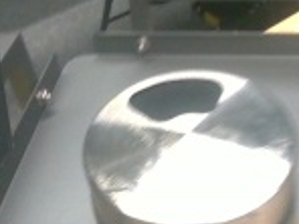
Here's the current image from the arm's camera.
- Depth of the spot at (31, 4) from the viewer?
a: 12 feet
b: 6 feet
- b
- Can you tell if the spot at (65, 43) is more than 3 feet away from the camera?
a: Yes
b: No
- a
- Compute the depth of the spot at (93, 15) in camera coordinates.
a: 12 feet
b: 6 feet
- b
